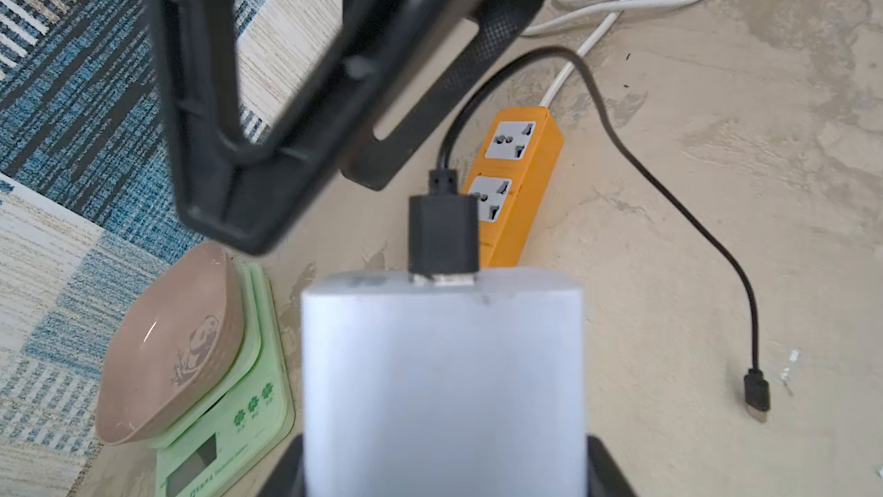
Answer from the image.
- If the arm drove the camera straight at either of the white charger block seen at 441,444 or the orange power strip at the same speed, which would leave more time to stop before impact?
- the orange power strip
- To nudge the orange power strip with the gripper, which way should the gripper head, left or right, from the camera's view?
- right
